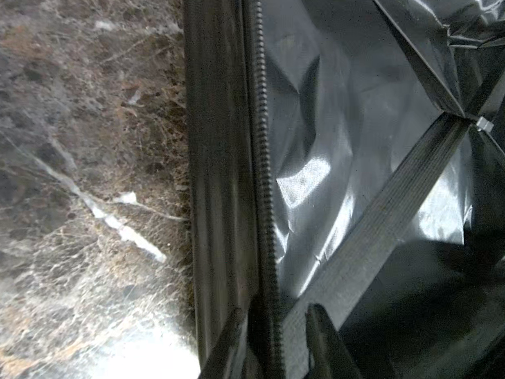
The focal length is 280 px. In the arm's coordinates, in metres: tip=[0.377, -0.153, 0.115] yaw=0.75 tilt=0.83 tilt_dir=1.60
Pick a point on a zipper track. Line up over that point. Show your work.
Zipper track: at (270, 310)
Where the gripper would land: (186, 264)
Error right in the picture ≈ -0.007 m (measured in the arm's xy plane; from this camera angle, the point appears right of the landing spot)
Error up in the picture ≈ 0.005 m (measured in the arm's xy plane; from this camera angle, the point appears below the landing spot)
Picture right, in the arm's axes = (cos(yaw), sin(yaw)) = (cos(0.75), sin(0.75)) = (0.732, 0.682)
Picture up, in the arm's axes = (-sin(yaw), cos(yaw)) = (-0.682, 0.732)
Move = error right × picture right + error up × picture up = -0.007 × (0.732, 0.682) + 0.005 × (-0.682, 0.732) = (-0.009, -0.001) m
Target = tip + move = (0.377, -0.153) + (-0.009, -0.001) = (0.368, -0.154) m
Distance to move = √((-0.009)² + (-0.001)²) = 0.009 m
Already lined up (within 0.02 m)? 0.009 < 0.02, so yes
